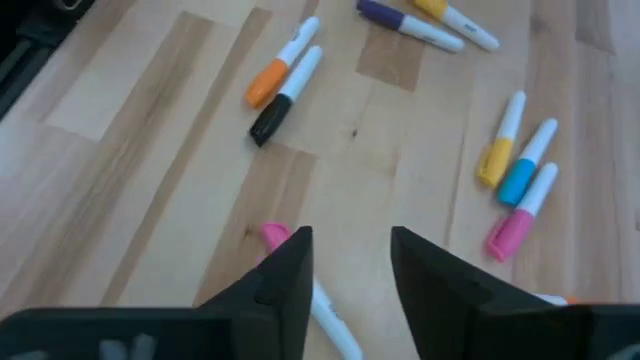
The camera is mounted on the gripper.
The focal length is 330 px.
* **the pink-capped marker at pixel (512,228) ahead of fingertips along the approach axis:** 8.6 centimeters
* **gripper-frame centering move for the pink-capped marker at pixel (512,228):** right 11.0 centimeters and down 4.4 centimeters
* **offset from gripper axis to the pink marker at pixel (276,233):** left 3.6 centimeters and down 3.5 centimeters
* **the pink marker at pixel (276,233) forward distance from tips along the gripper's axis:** 6.5 centimeters
